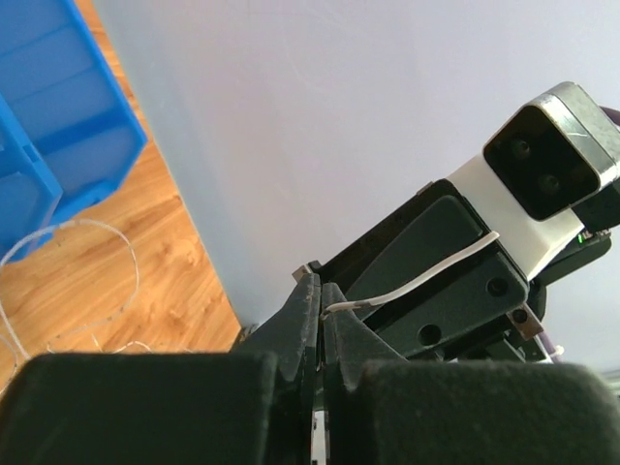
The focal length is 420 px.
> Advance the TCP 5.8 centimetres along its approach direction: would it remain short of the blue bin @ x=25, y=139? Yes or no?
Yes
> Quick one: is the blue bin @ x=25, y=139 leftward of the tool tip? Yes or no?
Yes
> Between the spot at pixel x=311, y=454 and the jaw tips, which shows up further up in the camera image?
The jaw tips
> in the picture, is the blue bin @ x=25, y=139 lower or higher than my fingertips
Higher
